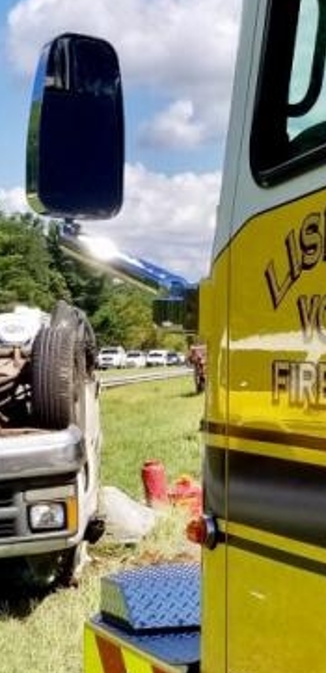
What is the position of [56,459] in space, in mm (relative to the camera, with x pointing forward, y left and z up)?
(7065, 545, -631)

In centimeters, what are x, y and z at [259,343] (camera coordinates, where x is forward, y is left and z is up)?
(285, -20, -2)

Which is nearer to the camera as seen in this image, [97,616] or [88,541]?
[97,616]

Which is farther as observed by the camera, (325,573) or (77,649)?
(77,649)

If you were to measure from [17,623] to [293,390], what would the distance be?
15.4 feet

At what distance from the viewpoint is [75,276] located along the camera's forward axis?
3885mm

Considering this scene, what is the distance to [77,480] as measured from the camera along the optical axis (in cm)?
723

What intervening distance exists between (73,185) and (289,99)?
543mm

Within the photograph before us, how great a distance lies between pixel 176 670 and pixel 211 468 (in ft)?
1.55

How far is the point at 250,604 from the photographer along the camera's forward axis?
2886 millimetres

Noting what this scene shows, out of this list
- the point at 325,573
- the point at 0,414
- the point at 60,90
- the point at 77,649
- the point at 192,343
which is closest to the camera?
the point at 325,573

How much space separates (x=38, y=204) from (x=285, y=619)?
1062 millimetres

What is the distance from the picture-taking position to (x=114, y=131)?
10.2 feet

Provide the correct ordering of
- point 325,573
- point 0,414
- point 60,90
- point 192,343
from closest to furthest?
point 325,573 < point 60,90 < point 192,343 < point 0,414

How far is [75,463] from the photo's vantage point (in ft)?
23.5

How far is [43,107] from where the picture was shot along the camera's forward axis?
2.99m

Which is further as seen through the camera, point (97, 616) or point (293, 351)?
point (97, 616)

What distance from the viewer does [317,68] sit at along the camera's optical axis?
2753mm

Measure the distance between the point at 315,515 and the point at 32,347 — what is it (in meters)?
5.34

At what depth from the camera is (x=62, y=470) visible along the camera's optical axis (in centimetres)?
708

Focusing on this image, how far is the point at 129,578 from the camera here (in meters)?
3.86

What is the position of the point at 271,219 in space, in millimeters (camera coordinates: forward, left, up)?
(2807, -219, 237)

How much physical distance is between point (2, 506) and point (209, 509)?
13.2ft
